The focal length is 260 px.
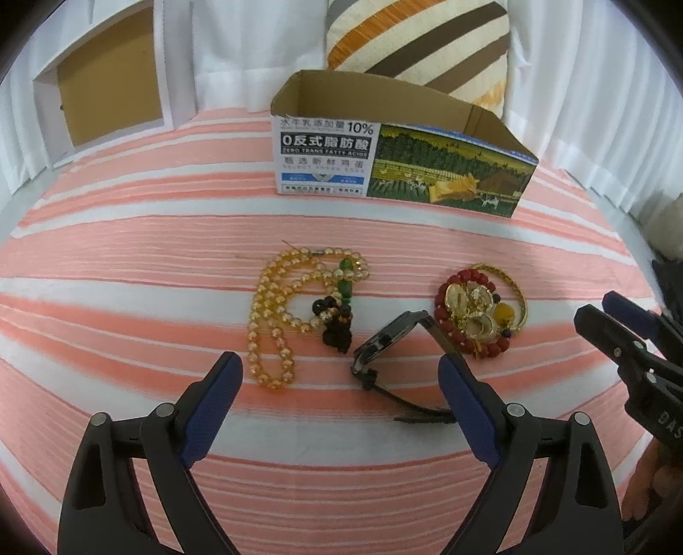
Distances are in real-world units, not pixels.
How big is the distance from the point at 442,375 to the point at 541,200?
416 mm

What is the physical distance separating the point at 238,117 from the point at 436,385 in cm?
50.1

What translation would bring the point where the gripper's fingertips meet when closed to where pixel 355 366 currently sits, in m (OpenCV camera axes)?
(0.009, 0.009, 0.003)

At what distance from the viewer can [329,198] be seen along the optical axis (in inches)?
9.47

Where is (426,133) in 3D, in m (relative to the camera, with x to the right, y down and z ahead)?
(0.074, -0.126, 0.189)

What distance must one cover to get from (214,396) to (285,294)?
9.4 cm

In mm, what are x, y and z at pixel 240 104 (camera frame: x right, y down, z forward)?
(-203, -367, 426)

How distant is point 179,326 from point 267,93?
44.9cm

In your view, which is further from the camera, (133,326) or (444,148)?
(444,148)

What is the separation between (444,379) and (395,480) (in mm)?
64

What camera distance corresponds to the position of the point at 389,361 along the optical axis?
149 millimetres

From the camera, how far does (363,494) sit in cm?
10.0

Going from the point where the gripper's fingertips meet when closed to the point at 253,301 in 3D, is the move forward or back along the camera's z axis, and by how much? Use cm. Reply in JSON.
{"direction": "forward", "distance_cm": 3.2}

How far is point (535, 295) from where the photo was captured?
0.20m

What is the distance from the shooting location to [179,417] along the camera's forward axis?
0.201 feet

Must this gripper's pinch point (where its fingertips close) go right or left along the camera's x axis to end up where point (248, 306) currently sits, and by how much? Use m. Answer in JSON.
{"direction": "left", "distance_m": 0.058}

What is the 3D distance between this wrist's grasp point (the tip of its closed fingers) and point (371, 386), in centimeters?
2.7

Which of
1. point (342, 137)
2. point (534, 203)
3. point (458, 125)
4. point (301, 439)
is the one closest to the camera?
point (301, 439)

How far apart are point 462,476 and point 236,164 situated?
0.35m

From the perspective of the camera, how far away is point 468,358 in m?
0.15

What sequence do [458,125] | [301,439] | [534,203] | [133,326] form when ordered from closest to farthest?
[301,439] → [133,326] → [534,203] → [458,125]

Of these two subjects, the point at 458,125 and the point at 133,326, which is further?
the point at 458,125

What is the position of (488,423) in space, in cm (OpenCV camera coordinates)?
(4.5, 4.3, 6.2)

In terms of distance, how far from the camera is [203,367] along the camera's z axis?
0.13 metres

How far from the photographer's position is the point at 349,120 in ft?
0.59

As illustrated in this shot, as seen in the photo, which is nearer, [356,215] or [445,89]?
[356,215]

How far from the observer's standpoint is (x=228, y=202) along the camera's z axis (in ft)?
0.74
